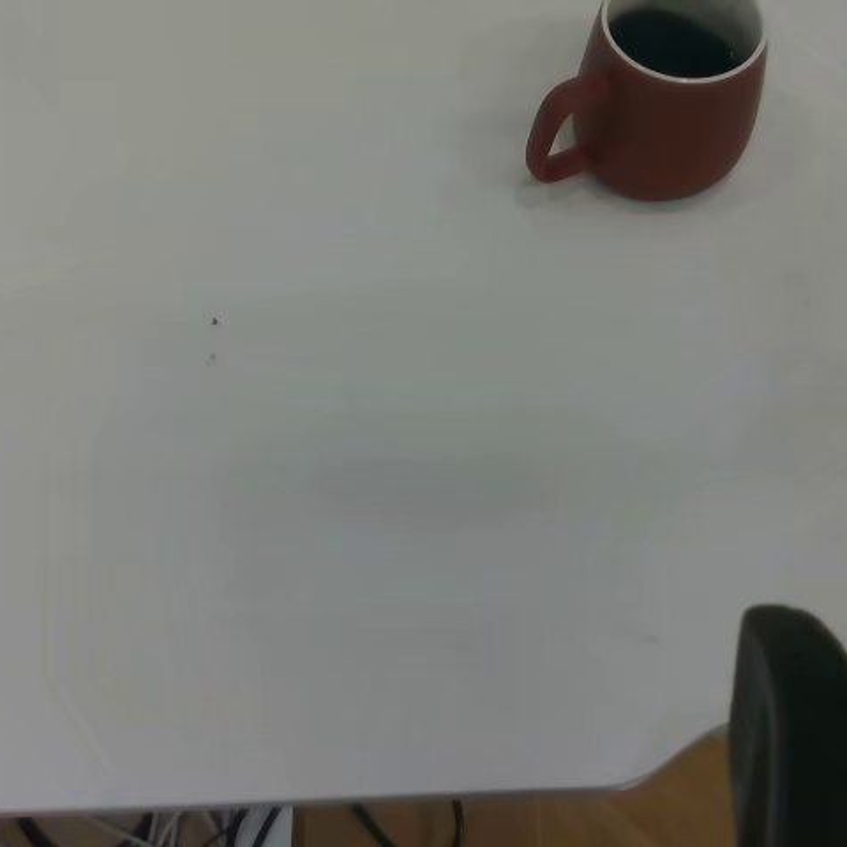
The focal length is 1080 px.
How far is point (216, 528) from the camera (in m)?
0.501
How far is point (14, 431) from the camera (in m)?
0.525
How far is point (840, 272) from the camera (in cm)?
56.0
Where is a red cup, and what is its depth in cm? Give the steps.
Location: (669, 115)
Edge pixels: (544, 100), (759, 100)
Span in pixels = 759 - 544 = 215 px
Real span ~ 10.8 cm
Distance = focal length * real span / span in pixels = 1080 * 10.8 / 215 = 54.3 cm
